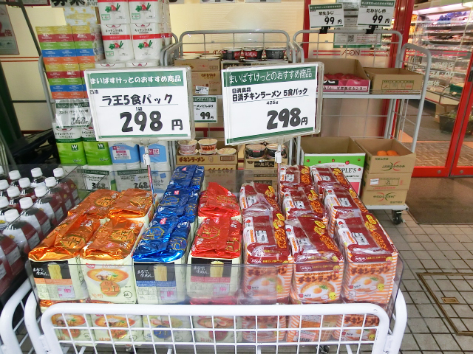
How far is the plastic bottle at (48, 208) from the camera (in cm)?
121.1
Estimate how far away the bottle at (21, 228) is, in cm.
106.2
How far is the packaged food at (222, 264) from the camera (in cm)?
92.9
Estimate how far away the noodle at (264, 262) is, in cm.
86.0
